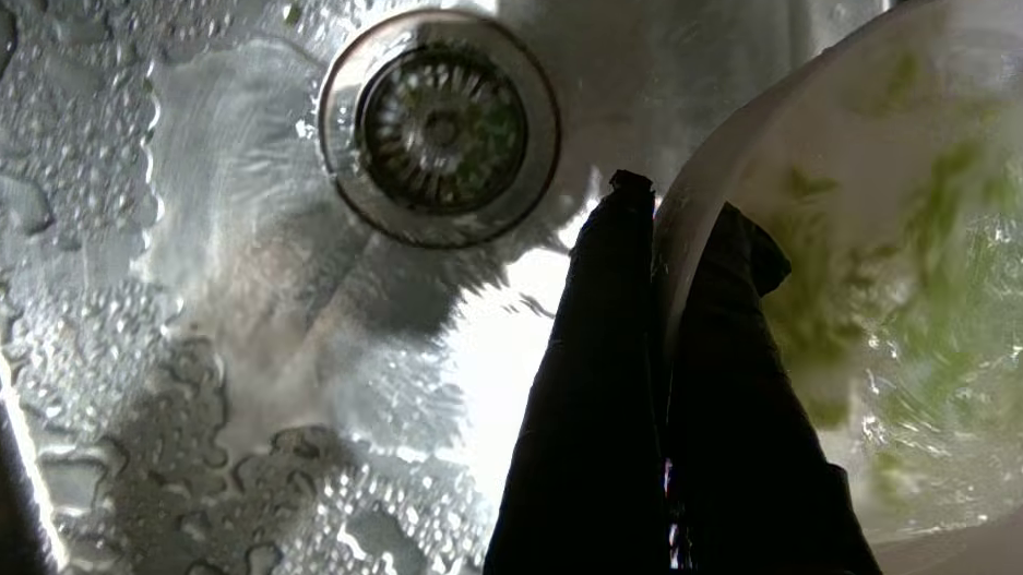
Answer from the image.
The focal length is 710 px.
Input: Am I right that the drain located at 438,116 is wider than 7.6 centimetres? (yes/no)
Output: Yes
